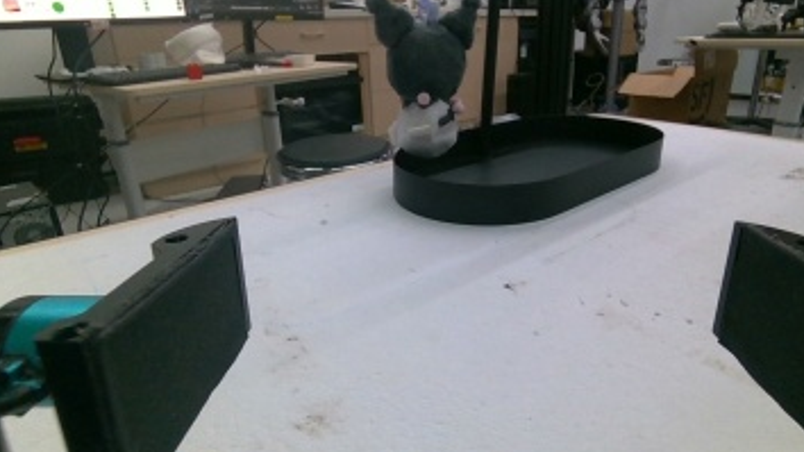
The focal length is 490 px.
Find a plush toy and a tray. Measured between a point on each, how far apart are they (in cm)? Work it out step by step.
Plush toy: pixel (425, 44), depth ≈ 36.9 cm
Tray: pixel (525, 166), depth ≈ 47.1 cm
Offset in the image plane ≈ 12.6 cm
Depth offset = 47.1 - 36.9 = 10.2 cm
Straight-line distance = √(offset in the image plane² + depth offset²) = √(12.6² + 10.2²) = 16.2 cm
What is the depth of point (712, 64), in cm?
224.4
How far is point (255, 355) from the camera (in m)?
0.210
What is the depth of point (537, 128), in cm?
55.4
